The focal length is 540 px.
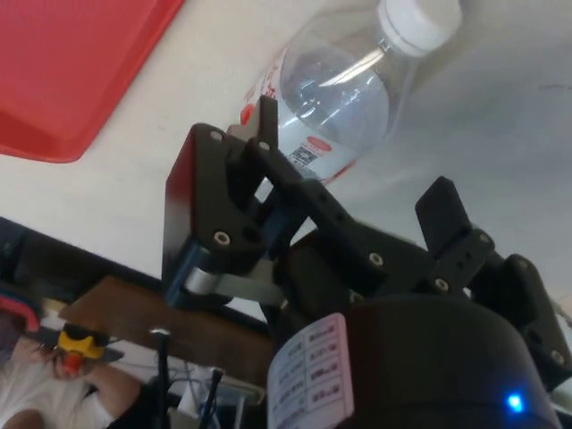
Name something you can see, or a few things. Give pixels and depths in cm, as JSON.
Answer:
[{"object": "bottle", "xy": [344, 99], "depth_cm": 25.0}, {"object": "tray", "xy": [63, 63], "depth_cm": 34.9}]

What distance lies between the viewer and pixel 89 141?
0.40 metres

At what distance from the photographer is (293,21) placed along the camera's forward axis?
284 mm

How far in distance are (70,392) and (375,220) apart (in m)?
1.61

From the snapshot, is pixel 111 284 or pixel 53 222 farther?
pixel 111 284

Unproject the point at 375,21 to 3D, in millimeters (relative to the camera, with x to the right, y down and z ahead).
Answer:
(37, -86, 231)

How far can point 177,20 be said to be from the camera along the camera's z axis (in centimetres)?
29.9

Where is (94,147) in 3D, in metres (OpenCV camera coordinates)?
(-0.154, -0.060, 0.434)

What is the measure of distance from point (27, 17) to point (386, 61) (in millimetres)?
218

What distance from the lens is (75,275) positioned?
98.1 centimetres

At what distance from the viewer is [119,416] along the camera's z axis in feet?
5.83

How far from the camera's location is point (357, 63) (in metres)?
0.24

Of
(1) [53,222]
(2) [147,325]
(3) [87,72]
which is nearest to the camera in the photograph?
(3) [87,72]

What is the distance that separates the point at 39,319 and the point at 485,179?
1109mm

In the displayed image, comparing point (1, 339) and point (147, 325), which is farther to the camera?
point (1, 339)

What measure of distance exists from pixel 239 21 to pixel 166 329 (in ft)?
2.69

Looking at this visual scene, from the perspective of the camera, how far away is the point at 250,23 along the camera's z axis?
0.953ft

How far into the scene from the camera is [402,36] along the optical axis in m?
0.22
